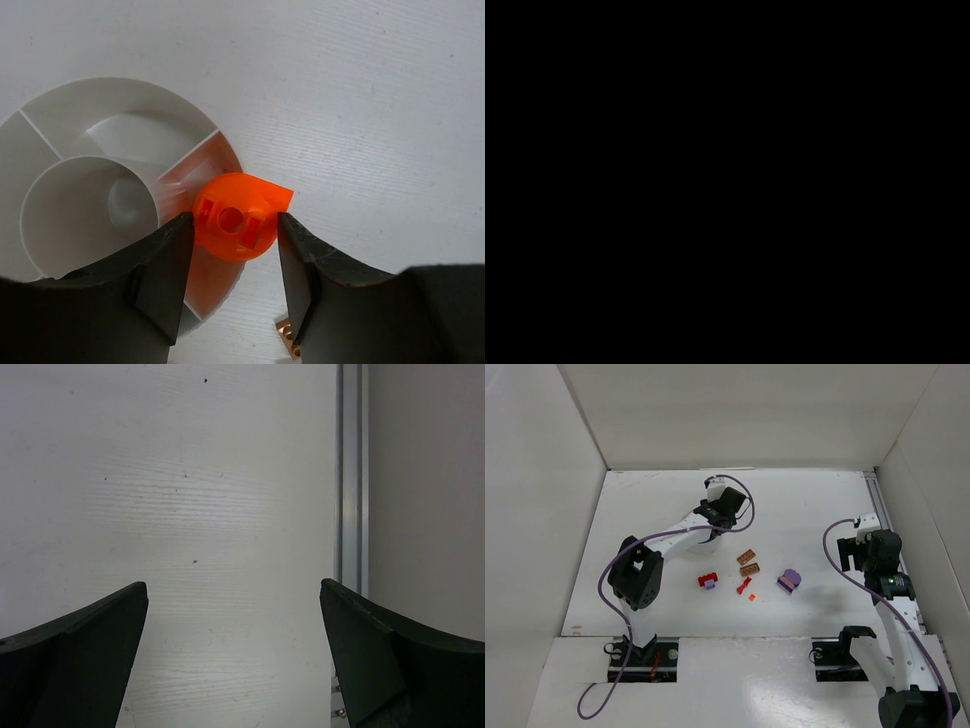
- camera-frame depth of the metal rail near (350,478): 15.0 inches.
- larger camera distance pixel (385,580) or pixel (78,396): Pixel (385,580).
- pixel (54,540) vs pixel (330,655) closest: Pixel (54,540).
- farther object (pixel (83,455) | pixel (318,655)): Pixel (318,655).
